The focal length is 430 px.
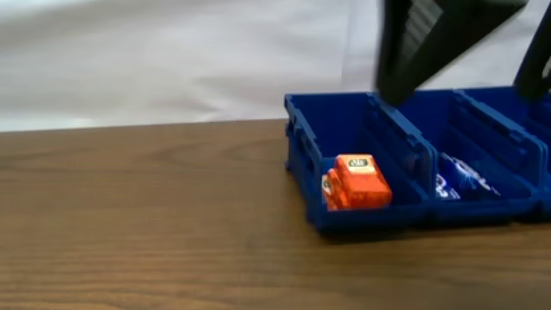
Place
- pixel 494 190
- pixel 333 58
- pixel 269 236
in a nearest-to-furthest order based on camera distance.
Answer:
pixel 269 236
pixel 494 190
pixel 333 58

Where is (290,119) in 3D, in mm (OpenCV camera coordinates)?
(14, -35, 447)

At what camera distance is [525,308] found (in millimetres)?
332

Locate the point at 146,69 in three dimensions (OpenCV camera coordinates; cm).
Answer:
(-16.8, -11.1, 55.2)

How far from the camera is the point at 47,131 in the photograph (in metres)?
0.562

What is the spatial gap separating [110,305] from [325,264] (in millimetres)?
176

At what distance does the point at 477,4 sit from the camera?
149 mm

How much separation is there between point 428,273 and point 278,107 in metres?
0.324

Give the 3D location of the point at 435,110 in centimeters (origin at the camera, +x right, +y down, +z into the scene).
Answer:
(17.6, -4.8, 50.7)

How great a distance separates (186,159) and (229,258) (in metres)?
0.187

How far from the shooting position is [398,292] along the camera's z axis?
1.105ft

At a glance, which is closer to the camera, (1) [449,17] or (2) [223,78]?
(1) [449,17]

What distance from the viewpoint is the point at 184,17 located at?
1.751 ft

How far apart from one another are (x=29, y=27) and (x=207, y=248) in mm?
364

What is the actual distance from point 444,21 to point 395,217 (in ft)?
0.805

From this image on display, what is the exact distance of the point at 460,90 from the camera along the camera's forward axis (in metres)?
0.500

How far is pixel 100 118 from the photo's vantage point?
570mm

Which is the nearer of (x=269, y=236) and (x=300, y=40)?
(x=269, y=236)

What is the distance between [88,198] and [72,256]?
0.301ft

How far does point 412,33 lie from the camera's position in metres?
0.186

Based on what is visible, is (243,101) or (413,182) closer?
(413,182)

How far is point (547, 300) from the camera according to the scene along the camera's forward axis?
1.119 ft

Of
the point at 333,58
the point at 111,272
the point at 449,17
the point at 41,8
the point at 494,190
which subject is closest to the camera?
the point at 449,17
